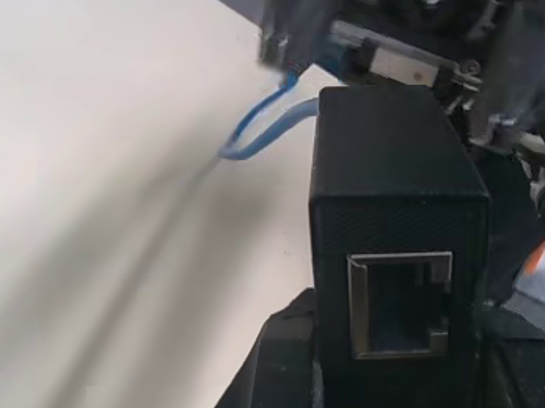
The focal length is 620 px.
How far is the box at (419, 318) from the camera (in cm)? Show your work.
Real size: about 1.9 cm
Opposite edges: (318, 318), (475, 318)
Apparent size = 475 - 318 = 157 px
Depth = focal length * real size / apparent size = 620 * 1.9 / 157 = 7.5 cm
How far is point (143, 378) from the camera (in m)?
0.226
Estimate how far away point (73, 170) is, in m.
0.286
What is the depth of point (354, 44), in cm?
17.7
